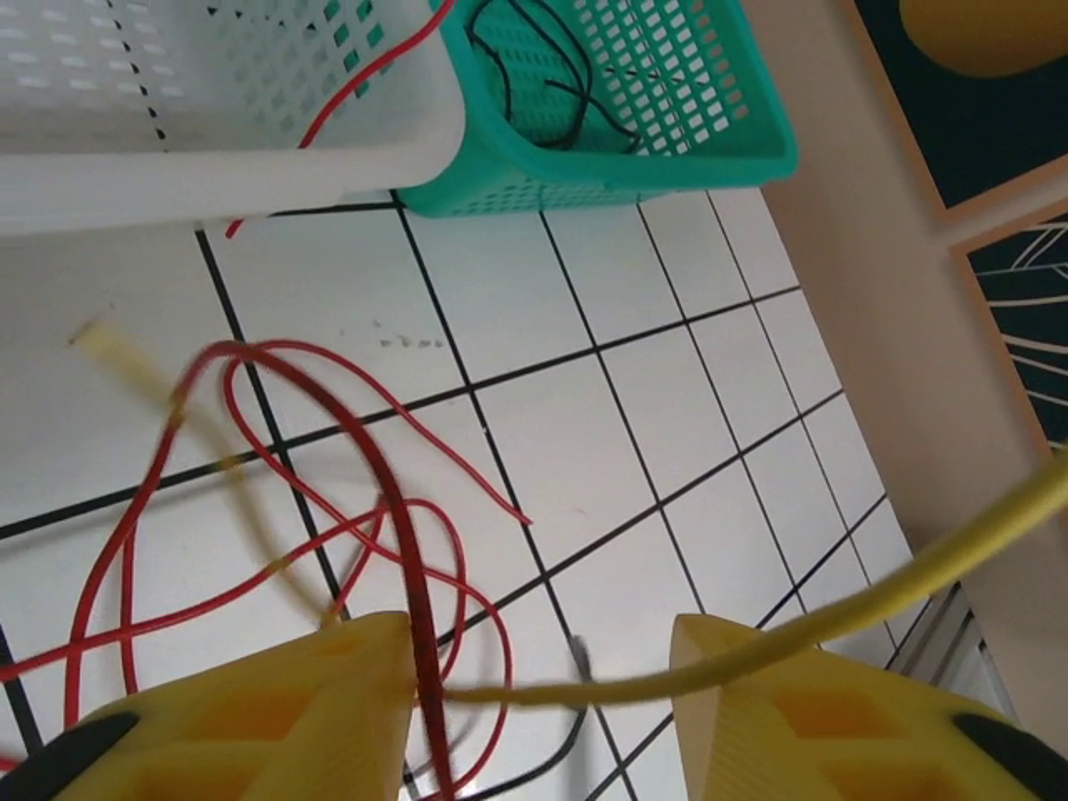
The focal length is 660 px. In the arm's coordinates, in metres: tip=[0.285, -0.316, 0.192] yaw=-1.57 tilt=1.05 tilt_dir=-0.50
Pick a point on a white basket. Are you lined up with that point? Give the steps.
White basket: at (151, 109)
Going straight down, the gripper lands at: (198, 665)
Gap right in the image ≈ -0.060 m
Gap up in the image ≈ 0.208 m
Image right, in the arm's axes = (cos(yaw), sin(yaw)) = (cos(-1.57), sin(-1.57)) = (0.001, -1.000)
Image up, in the arm's axes = (-sin(yaw), cos(yaw)) = (1.000, 0.001)
Move = gap right · image right + gap up · image up = -0.060 · (0.001, -1.000) + 0.208 · (1.000, 0.001) = (0.208, 0.060) m
Target = tip + move = (0.285, -0.316) + (0.208, 0.060) = (0.493, -0.256) m
Length of the move = √(0.208² + 0.060²) = 0.216 m
Lined up (within 0.02 m)? 0.216 ≥ 0.02, so no
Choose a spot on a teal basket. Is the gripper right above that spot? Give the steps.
Teal basket: at (685, 112)
Going straight down, the gripper lands at: (198, 665)
Gap right in the image ≈ 0.216 m
Gap up in the image ≈ 0.340 m
Image right, in the arm's axes = (cos(yaw), sin(yaw)) = (cos(-1.57), sin(-1.57)) = (0.001, -1.000)
Image up, in the arm's axes = (-sin(yaw), cos(yaw)) = (1.000, 0.001)
Move = gap right · image right + gap up · image up = 0.216 · (0.001, -1.000) + 0.340 · (1.000, 0.001) = (0.340, -0.216) m
Target = tip + move = (0.285, -0.316) + (0.340, -0.216) = (0.625, -0.532) m
Length of the move = √(0.340² + (-0.216)²) = 0.403 m
Lined up (within 0.02 m)? 0.403 ≥ 0.02, so no
